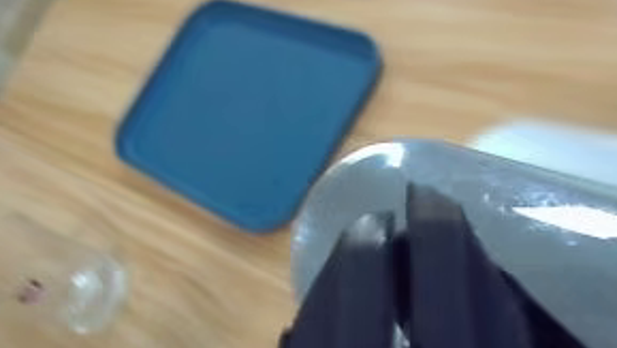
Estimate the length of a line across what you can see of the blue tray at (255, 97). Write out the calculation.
True size ≈ 16.5 cm
Opposite edges: (193, 198), (297, 17)
Size in pixels = √((297 - 193)² + (198 - 17)²) = 209 px
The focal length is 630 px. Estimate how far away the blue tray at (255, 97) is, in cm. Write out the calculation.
Distance = focal length × true size / size in pixels = 630 × 16.5 / 209 = 49.7 cm
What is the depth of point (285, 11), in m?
0.515
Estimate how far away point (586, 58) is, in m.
0.375
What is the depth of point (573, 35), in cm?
38.3
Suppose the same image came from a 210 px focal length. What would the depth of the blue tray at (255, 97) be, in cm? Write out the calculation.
Distance = focal length × true size / size in pixels = 210 × 16.5 / 209 = 16.6 cm
